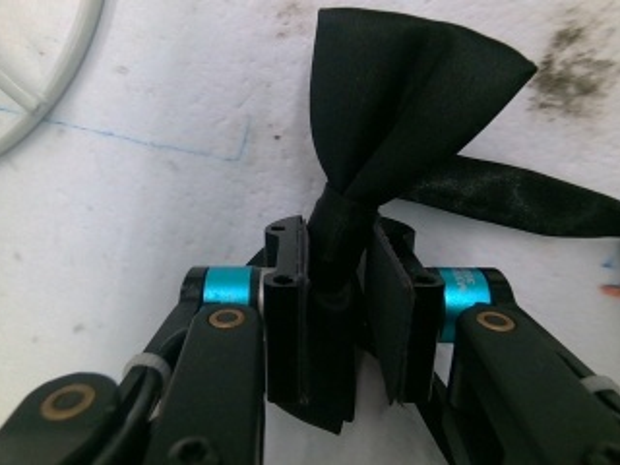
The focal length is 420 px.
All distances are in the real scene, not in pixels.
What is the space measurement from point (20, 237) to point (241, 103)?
0.084 m

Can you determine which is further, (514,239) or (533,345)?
(514,239)

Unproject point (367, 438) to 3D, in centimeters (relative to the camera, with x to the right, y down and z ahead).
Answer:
(1.6, 5.7, 11.6)

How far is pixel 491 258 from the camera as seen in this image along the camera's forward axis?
0.103m

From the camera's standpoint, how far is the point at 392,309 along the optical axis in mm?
81

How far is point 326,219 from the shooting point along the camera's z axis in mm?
91

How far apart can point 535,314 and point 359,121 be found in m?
0.070

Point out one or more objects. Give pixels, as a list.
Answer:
- black bow tie (411, 97)

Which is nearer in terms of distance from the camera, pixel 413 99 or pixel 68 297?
pixel 413 99

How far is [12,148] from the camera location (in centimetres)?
13.0

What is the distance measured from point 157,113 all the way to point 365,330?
8.6 centimetres

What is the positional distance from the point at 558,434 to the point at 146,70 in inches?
5.08

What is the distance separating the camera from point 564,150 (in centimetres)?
10.7

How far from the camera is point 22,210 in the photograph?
131mm

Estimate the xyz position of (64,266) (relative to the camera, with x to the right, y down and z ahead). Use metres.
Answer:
(-0.078, 0.011, 0.130)

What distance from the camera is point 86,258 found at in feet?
0.422

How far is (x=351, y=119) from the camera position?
0.275ft

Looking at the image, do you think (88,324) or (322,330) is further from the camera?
(88,324)
